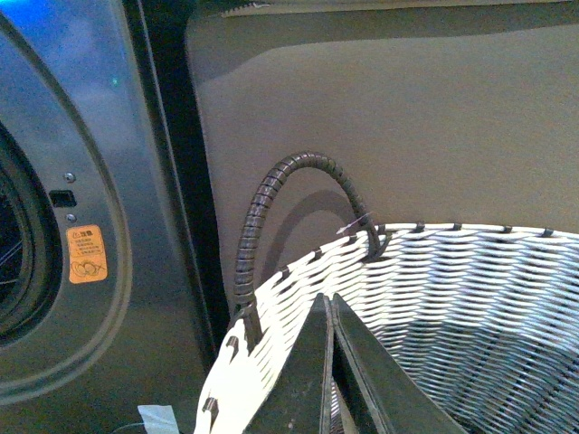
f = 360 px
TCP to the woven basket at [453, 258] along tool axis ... 18.8 cm
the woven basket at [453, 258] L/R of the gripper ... right
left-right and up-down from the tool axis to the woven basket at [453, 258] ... right 13.9 cm, down 12.1 cm
